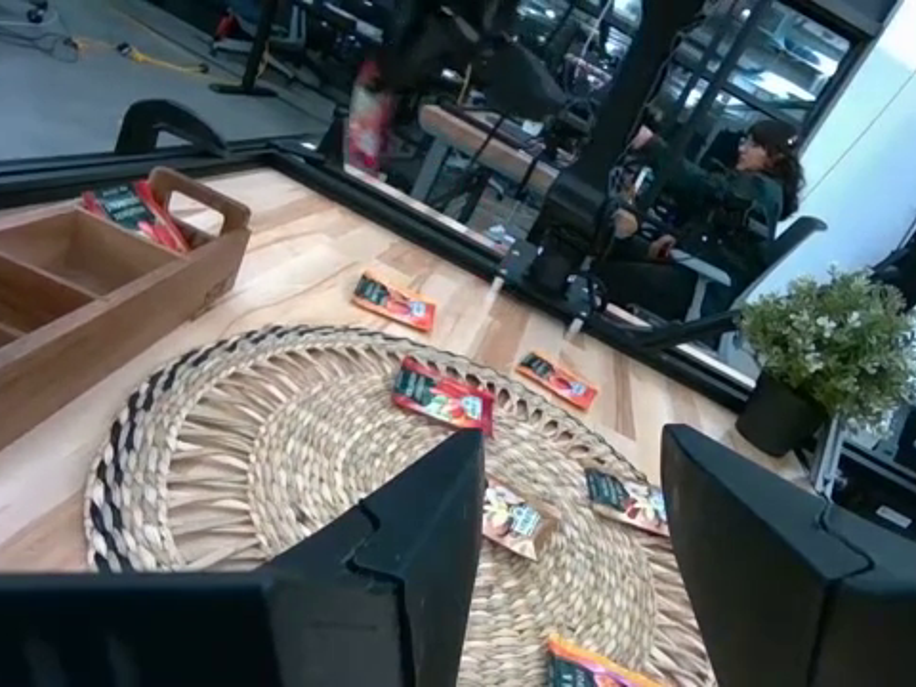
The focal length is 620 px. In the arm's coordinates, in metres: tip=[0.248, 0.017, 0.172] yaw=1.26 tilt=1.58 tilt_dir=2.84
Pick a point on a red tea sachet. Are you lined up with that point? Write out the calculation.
Red tea sachet: at (430, 392)
Where the gripper would land if lowered straight down: below the picture
Offset right in the picture ≈ -0.013 m
Offset up in the picture ≈ 0.316 m
Picture right, in the arm's axes = (cos(yaw), sin(yaw)) = (cos(1.26), sin(1.26)) = (0.306, 0.952)
Picture up, in the arm's axes = (-sin(yaw), cos(yaw)) = (-0.952, 0.306)
Move = offset right * picture right + offset up * picture up = -0.013 * (0.306, 0.952) + 0.316 * (-0.952, 0.306) = (-0.305, 0.084) m
Target = tip + move = (0.248, 0.017) + (-0.305, 0.084) = (-0.057, 0.101) m
Distance to move = sqrt((-0.305)^2 + 0.084^2) = 0.316 m
Lined up (within 0.02 m)? 0.316 >= 0.02, so no
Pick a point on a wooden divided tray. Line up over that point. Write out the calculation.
Wooden divided tray: at (44, 296)
Where the gripper would land if lowered straight down: below the picture
Offset right in the picture ≈ -0.211 m
Offset up in the picture ≈ 0.196 m
Picture right, in the arm's axes = (cos(yaw), sin(yaw)) = (cos(1.26), sin(1.26)) = (0.306, 0.952)
Picture up, in the arm's axes = (-sin(yaw), cos(yaw)) = (-0.952, 0.306)
Move = offset right * picture right + offset up * picture up = -0.211 * (0.306, 0.952) + 0.196 * (-0.952, 0.306) = (-0.251, -0.141) m
Target = tip + move = (0.248, 0.017) + (-0.251, -0.141) = (-0.003, -0.124) m
Distance to move = sqrt((-0.251)^2 + (-0.141)^2) = 0.288 m
Lined up before moving (within 0.02 m)? 0.288 >= 0.02, so no
